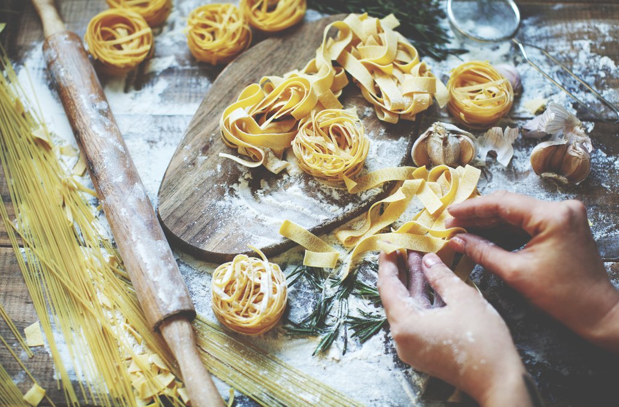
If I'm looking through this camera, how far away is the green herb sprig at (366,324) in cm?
About 57.7 centimeters
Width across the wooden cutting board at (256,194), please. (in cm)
About 20.7 centimeters
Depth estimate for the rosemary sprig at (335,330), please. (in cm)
About 57.7 centimeters
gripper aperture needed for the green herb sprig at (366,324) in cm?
About 2.4 centimeters
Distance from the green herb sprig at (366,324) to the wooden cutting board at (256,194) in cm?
About 14.5 centimeters
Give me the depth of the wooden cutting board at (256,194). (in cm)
About 61.7 centimeters
